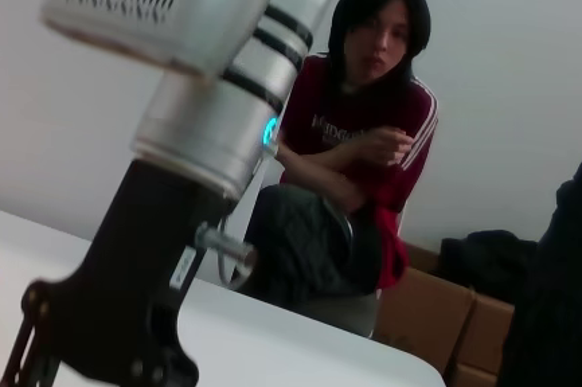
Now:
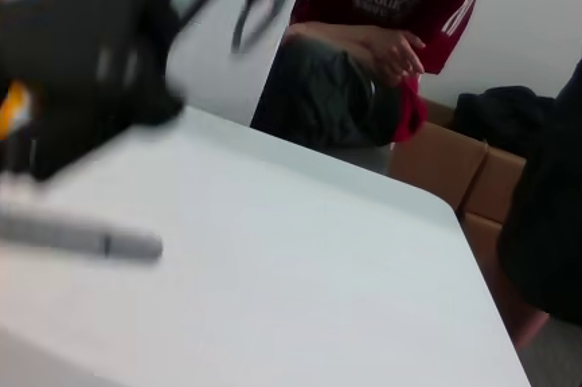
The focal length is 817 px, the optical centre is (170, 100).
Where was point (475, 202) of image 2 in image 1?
[466, 352]
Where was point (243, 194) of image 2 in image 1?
[224, 366]
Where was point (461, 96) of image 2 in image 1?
[444, 241]
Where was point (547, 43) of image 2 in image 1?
[524, 186]
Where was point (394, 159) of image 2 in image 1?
[381, 308]
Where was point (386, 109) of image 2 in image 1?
[369, 257]
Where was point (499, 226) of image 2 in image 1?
[494, 378]
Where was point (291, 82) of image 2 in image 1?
[271, 231]
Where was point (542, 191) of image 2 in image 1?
[532, 345]
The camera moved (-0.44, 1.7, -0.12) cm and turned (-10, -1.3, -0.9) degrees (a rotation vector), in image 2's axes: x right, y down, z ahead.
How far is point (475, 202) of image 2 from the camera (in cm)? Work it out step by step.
Match in image 1: (466, 352)
Lens distortion: small
With the camera's turn undone = (466, 352) rotated by (10, 1.3, 0.9) degrees = (473, 208)
Parallax in y = 208 − 202 = 6 px, too small to triangulate
Depth ≈ 257.2 cm
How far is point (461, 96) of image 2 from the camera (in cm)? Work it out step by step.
Match in image 1: (444, 241)
Lens distortion: small
With the camera's turn undone = (444, 241) rotated by (10, 1.3, 0.9) degrees = (459, 102)
Parallax in y = 102 − 96 = 6 px, too small to triangulate
Depth ≈ 272.8 cm
